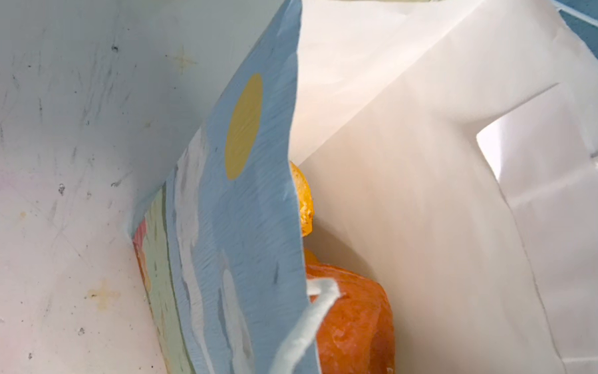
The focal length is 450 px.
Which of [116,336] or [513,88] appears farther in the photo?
[116,336]

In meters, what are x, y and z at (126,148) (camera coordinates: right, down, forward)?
(-0.151, -0.030, 0.375)

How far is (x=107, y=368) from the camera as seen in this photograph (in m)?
0.31

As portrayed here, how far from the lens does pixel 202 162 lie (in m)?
0.18

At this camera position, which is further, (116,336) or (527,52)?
(116,336)

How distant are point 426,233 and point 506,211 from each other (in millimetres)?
51

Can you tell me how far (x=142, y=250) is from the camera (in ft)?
1.08

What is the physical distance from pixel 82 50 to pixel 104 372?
259 mm

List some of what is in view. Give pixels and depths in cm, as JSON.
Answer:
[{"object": "paper bag", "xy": [445, 220], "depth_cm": 23.7}]

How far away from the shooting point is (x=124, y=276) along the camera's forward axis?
337mm

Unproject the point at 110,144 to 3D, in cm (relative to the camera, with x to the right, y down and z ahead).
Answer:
(-16.3, -3.2, 37.0)

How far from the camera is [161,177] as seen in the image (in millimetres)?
380

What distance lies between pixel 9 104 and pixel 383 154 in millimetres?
296

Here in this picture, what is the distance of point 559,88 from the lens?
0.18 metres

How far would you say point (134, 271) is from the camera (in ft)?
1.12

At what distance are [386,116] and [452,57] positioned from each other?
50 millimetres

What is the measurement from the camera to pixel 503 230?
0.21 metres

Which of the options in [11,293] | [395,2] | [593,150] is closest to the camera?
[395,2]
